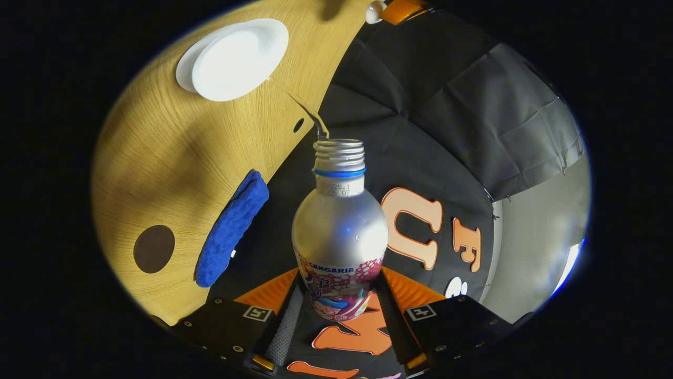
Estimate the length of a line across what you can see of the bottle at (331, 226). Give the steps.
Physical size ≈ 5.8 cm
Edge pixels: (294, 216), (387, 242)
Size in pixels = √((387 − 294)² + (242 − 216)²) = 97 px
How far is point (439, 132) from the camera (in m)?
0.546
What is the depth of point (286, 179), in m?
0.459
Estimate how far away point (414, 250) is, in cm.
43.7
